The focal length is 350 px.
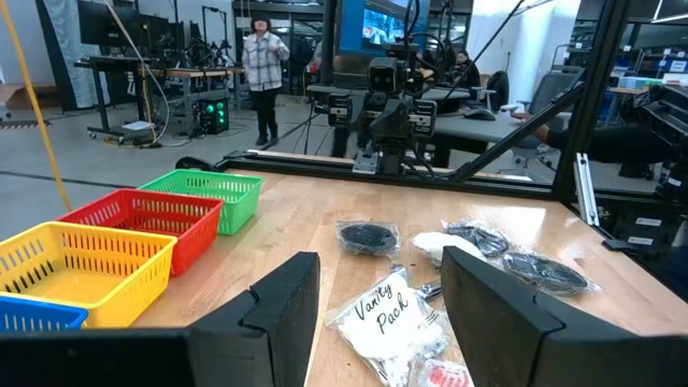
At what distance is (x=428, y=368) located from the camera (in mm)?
276

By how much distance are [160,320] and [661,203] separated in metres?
0.898

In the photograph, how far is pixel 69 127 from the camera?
4.420 meters

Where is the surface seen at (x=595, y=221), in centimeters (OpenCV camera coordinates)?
(44.5, 4.4, 61.8)

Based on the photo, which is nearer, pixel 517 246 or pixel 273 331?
pixel 273 331

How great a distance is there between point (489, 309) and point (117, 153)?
4300 mm

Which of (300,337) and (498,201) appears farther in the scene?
(498,201)

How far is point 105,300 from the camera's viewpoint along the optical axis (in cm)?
26.2

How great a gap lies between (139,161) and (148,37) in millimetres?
1463

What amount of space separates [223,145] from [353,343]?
402.8 centimetres

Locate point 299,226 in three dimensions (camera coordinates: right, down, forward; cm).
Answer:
(-7.3, 4.5, 53.7)

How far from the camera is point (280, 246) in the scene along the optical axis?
1.562 feet

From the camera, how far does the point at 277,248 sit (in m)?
0.470

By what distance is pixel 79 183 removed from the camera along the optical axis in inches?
109.72

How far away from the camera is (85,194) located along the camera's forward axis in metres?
2.607

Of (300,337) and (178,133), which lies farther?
(178,133)

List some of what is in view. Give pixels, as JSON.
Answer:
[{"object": "person", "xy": [263, 65]}]

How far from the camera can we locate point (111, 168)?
316.2 centimetres
